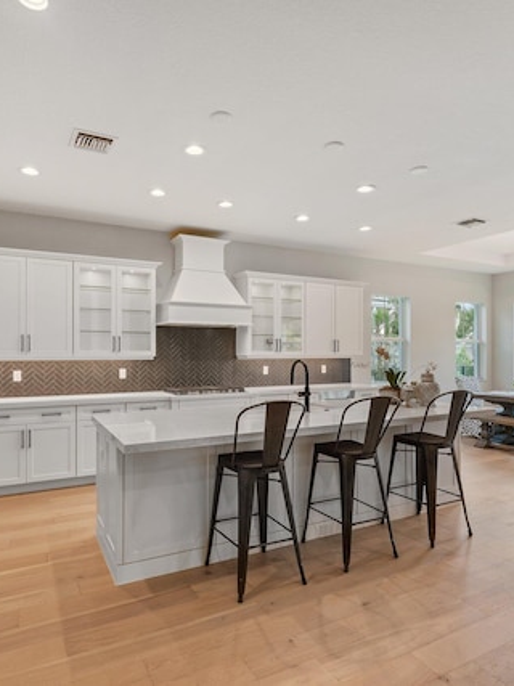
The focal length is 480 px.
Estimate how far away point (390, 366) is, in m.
4.07
